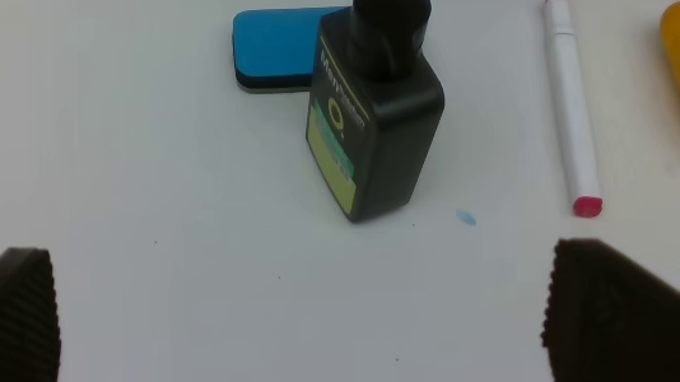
Relative to my fingers, the dark green pump bottle is on my right.
From the end effector fingertips to the marker it is 37.9 centimetres.
In camera coordinates, the dark green pump bottle has a depth of 32.4 centimetres.
